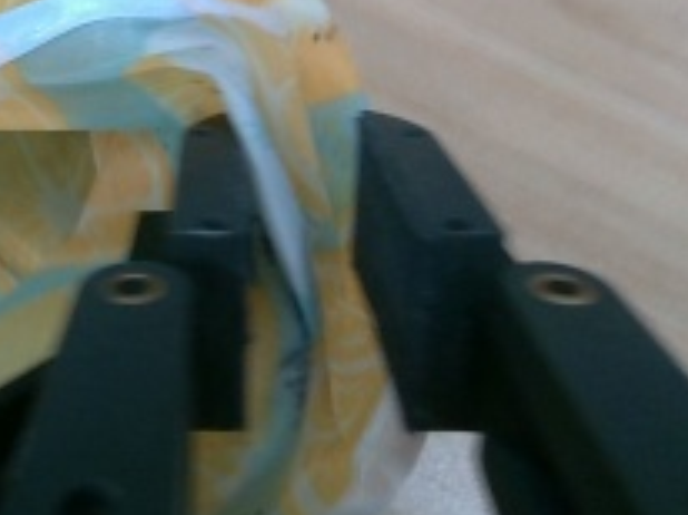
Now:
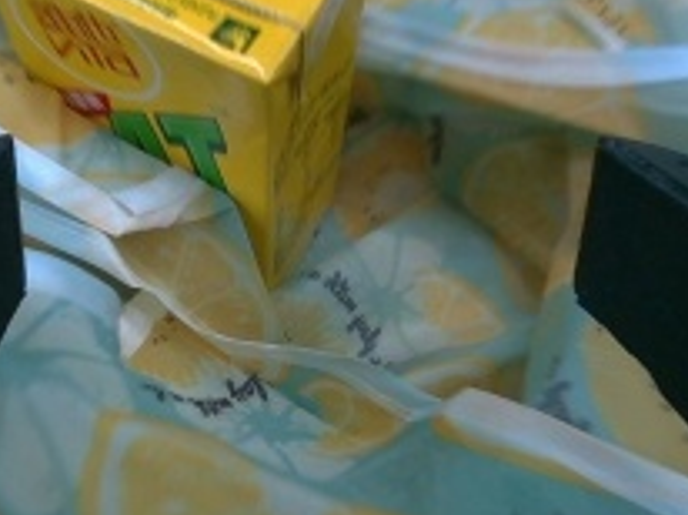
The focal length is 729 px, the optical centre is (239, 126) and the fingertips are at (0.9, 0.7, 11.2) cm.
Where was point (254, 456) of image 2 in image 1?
out of view
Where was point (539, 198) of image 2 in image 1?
[37, 195]
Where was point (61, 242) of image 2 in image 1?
out of view
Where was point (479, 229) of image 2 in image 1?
out of view
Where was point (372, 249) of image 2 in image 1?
out of view
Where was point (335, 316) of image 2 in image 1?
out of view
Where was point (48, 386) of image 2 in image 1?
out of view
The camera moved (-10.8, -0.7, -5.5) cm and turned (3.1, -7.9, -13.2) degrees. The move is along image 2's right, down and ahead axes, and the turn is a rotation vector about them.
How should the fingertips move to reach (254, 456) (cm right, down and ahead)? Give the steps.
Same point in image 1: out of view, so can't triangulate
Estimated depth ≈ 15.1 cm
Right of the camera = (x - centre x) * depth / focal length = (254 - 239) * 15.1 / 729 = 0.3 cm
Down from the camera = (y - centre y) * depth / focal length = (456 - 126) * 15.1 / 729 = 6.8 cm
Offset = (right, down, depth) - fingertips = (0.3, 6.8, 15.1) - (0.9, 0.7, 11.2) = (-0.6, 6.1, 3.9) cm
Between the fingers? no
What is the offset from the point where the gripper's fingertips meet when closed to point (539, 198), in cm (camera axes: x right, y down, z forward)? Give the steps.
Same point in image 1: (37, 195)
Lens distortion: small
With the camera's turn undone = (37, 195) rotated by (-3.1, 7.9, 13.2) degrees = (126, 197)
Shift in x = 126 - 539 = -413 px
Pixels from centre = 126 - 239 = -113 px
Depth = (focal length * move right - pixels from centre * move ahead) / shift = (729 * (-10.8) - (-113) * (-5.5)) / (-413) = (-7873.2 - 621.5) / (-413) = -8494.7 / (-413) = 20.6 cm
Right of the camera = (x - centre x) * depth / focal length = (539 - 239) * 20.6 / 729 = 8.5 cm
Down from the camera = (y - centre y) * depth / focal length = (198 - 126) * 20.6 / 729 = 2.0 cm
Offset = (right, down, depth) - fingertips = (8.5, 2.0, 20.6) - (0.9, 0.7, 11.2) = (7.6, 1.3, 9.4) cm
Between the fingers? no
